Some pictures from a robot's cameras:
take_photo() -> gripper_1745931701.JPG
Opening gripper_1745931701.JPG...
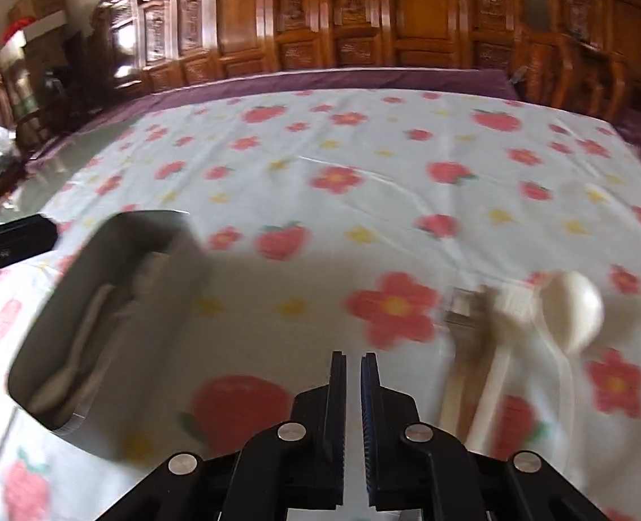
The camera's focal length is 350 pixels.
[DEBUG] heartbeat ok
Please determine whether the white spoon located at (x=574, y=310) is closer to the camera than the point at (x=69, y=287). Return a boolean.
true

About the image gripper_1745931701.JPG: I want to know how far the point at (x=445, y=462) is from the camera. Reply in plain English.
Its depth is about 6.3 cm.

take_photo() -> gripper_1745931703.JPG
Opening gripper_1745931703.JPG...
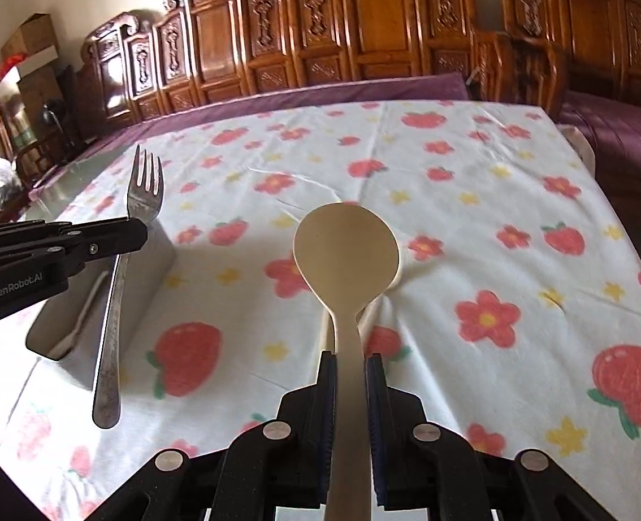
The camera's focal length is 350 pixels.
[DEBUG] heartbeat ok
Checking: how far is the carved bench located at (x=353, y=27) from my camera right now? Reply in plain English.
Around 108.6 cm.

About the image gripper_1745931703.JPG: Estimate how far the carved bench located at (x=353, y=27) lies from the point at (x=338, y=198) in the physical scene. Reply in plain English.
Close to 104.3 cm.

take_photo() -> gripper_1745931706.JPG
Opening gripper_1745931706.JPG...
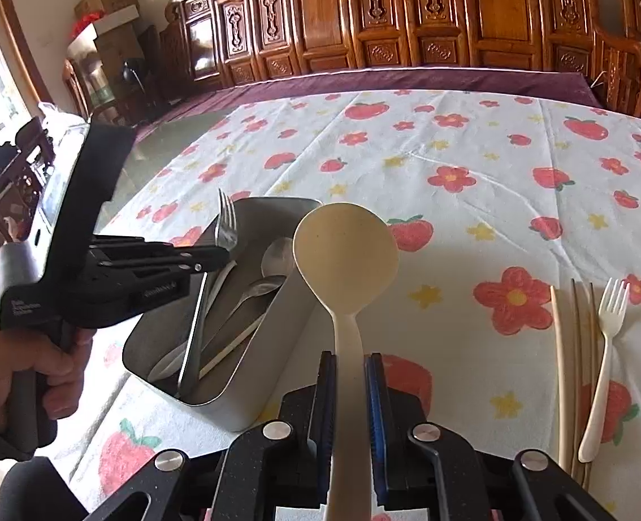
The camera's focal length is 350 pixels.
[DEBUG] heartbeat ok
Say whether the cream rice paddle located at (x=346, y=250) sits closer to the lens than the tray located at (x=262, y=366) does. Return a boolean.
true

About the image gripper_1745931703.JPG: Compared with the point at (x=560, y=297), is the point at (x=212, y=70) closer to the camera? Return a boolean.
false

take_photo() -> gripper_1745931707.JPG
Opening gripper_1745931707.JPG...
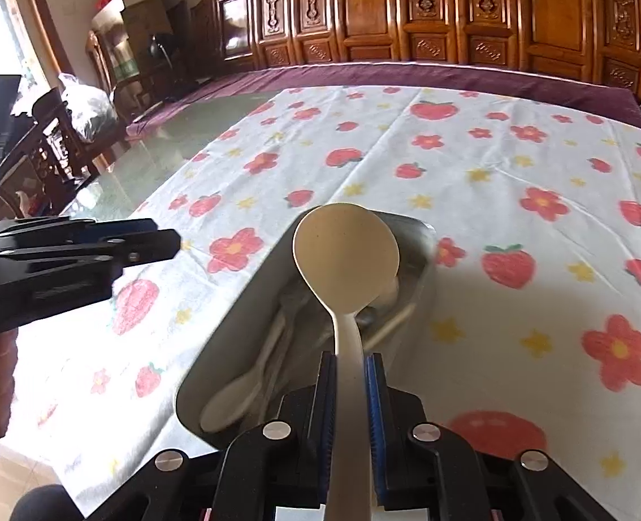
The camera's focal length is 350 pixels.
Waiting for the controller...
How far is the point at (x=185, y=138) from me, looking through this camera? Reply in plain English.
Looks like 69.5 cm.

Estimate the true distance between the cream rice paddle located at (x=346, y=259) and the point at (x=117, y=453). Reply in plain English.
Somewhere around 26.3 cm.

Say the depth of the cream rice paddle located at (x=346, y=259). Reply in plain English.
Somewhere near 16.7 cm.

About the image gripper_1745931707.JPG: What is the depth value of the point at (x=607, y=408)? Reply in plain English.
It's about 16.4 cm away.

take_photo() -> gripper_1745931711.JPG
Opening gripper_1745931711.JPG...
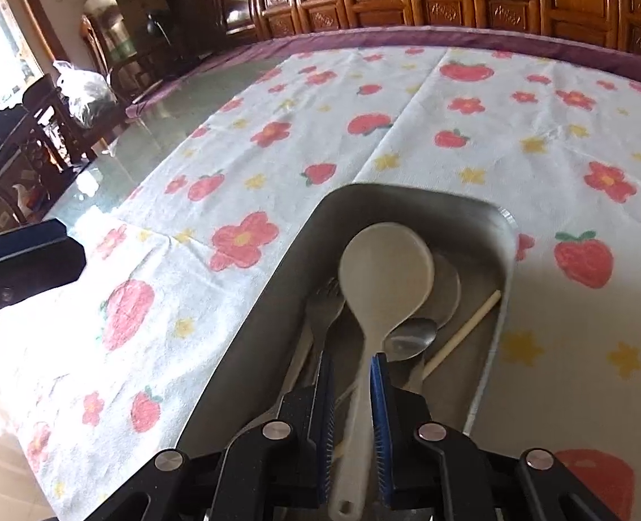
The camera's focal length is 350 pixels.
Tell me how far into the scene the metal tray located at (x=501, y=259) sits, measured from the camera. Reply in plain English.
Its depth is about 19.0 cm.

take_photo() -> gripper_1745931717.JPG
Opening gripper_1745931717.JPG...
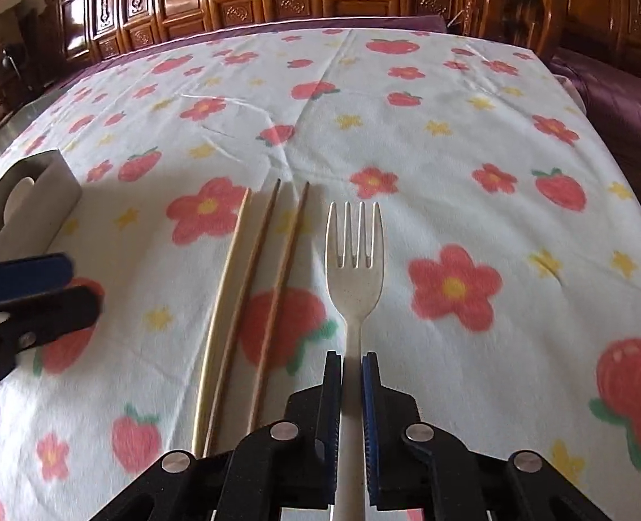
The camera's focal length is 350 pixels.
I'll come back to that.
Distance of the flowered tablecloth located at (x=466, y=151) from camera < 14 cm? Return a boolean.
false

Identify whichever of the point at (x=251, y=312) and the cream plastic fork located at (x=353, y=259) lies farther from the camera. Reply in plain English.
The point at (x=251, y=312).

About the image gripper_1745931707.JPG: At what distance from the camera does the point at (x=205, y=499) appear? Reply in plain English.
6.3 cm or so.

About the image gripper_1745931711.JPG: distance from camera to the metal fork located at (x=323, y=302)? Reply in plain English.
22.2 cm.

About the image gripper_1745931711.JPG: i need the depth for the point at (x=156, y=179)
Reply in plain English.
44.9 cm or so.

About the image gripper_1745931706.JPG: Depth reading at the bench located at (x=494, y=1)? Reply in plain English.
Somewhere near 82.8 cm.

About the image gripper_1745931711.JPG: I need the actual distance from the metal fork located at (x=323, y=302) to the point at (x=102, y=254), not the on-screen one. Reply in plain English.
32.3 cm or so.

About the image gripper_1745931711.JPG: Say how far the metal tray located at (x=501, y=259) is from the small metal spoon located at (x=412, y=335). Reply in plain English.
Roughly 7.2 cm.

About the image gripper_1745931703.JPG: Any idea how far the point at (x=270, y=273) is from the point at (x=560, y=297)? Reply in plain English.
Roughly 27.5 cm in a straight line.

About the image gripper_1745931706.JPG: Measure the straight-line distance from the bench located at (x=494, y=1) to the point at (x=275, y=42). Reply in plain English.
It's about 92.2 cm.

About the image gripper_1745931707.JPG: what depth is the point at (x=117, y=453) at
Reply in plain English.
Close to 23.2 cm.

